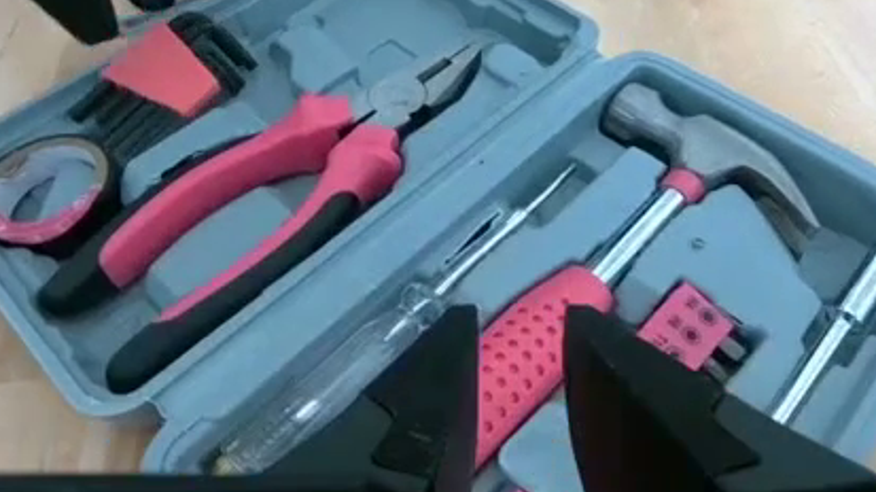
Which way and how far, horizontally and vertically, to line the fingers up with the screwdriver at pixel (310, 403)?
Left 4.6 cm / down 4.6 cm
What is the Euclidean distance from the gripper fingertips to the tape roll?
Approx. 17.8 cm
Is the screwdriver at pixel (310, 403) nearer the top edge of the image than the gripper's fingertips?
No
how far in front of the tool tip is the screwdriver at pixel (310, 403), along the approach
Approx. 4.3 cm
